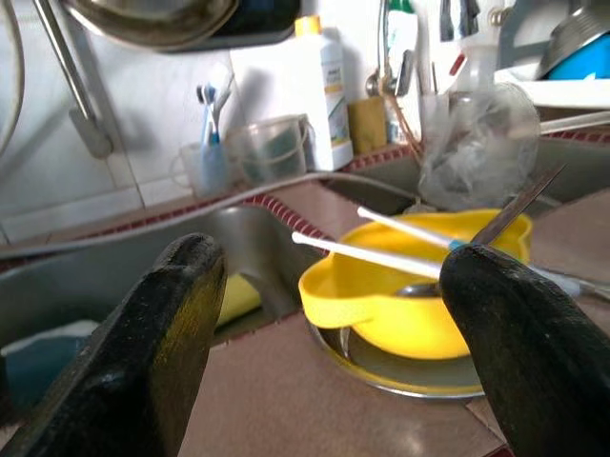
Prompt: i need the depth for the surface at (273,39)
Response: About 599 millimeters.

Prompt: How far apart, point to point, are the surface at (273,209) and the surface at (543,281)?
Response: About 457 millimeters.

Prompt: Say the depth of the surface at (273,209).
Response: About 522 millimeters.

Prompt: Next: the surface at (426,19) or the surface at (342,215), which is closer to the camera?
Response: The surface at (342,215).

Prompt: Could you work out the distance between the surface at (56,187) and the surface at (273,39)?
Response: About 391 millimeters.

